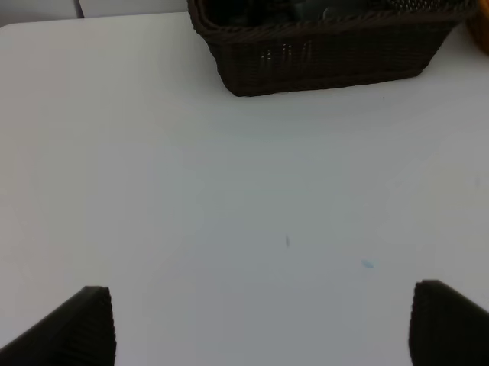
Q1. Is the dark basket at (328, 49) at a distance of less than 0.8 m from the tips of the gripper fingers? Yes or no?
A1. yes

